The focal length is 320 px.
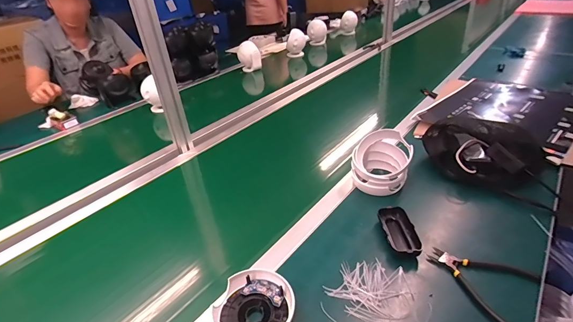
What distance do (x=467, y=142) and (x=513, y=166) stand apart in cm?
10.4

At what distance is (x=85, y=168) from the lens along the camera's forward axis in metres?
1.762

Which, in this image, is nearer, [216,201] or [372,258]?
[372,258]

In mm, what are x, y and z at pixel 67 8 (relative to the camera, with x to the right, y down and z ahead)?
(-997, -694, 1433)

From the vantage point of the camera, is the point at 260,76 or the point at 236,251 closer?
the point at 236,251

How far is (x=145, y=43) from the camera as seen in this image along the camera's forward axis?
76.6cm

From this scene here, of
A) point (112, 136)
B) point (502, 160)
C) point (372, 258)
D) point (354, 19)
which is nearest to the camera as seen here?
point (372, 258)

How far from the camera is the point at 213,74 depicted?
5.176 feet

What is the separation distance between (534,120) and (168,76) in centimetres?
106.5

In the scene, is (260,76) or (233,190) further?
(260,76)

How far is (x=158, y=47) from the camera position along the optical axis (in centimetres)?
77.4

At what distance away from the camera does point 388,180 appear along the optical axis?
2.180 ft

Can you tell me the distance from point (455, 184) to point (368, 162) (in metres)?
0.192

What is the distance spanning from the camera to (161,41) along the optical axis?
769 millimetres

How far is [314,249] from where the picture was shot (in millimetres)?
560

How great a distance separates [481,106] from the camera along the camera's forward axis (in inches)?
41.15

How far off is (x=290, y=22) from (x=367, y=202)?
1.839 meters

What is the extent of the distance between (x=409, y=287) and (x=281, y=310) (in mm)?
204

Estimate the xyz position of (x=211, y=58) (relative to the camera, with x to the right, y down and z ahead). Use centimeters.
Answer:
(-36.2, -49.1, 151.8)

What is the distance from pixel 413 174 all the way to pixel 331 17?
76.98 inches

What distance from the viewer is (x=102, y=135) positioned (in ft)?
5.819

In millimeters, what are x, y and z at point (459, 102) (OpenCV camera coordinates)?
(588, -201, 1086)

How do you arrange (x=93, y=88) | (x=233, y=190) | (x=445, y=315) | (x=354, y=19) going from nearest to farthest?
(x=445, y=315)
(x=233, y=190)
(x=93, y=88)
(x=354, y=19)
